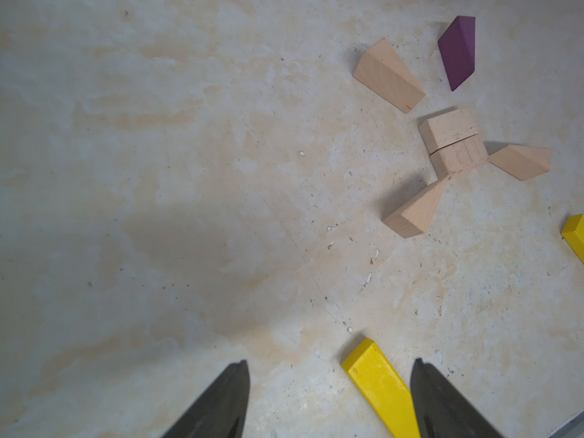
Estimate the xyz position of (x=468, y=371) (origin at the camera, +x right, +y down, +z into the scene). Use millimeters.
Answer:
(157, 127, 198)

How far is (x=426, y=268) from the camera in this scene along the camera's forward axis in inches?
8.15

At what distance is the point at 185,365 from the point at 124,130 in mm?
151

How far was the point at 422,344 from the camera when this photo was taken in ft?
0.636

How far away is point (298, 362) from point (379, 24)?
0.989 ft

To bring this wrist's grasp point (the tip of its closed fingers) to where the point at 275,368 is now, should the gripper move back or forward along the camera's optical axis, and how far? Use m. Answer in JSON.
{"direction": "forward", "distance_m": 0.078}

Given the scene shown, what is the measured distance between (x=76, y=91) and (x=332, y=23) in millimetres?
209

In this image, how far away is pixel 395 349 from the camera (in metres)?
0.189

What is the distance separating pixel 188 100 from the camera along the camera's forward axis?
7.59 inches

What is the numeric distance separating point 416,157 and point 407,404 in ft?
0.645

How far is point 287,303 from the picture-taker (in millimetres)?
181

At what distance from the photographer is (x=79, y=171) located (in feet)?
0.564

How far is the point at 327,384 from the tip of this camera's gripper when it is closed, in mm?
104

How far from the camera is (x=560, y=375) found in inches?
8.51

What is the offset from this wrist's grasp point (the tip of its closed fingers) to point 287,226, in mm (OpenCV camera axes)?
(-13, -47, 97)

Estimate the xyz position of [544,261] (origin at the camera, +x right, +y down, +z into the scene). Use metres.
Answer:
(0.276, 0.043, 0.236)

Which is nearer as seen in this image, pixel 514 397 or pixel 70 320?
pixel 70 320

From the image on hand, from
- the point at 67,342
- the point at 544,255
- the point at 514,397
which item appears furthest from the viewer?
the point at 544,255

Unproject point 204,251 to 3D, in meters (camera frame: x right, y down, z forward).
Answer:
(-0.059, 0.021, 0.177)

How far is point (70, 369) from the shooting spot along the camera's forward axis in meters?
0.153

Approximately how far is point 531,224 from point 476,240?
84mm

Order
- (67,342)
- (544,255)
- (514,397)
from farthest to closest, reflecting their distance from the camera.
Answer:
(544,255), (514,397), (67,342)

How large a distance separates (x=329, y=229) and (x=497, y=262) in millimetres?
180

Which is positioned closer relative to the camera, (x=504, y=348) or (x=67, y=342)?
(x=67, y=342)

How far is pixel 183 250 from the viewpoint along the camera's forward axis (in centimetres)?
17.4

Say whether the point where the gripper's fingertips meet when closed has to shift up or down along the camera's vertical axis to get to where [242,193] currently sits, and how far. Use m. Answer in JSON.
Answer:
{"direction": "up", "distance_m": 0.070}

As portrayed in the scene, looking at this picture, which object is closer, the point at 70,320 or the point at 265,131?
the point at 70,320
